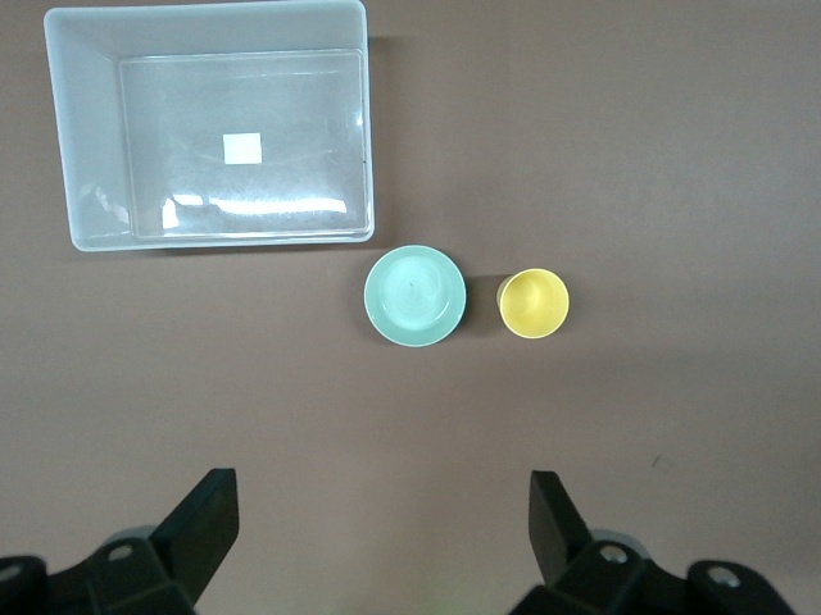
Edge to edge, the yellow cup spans 8.1cm.
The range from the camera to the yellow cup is 59.3cm.
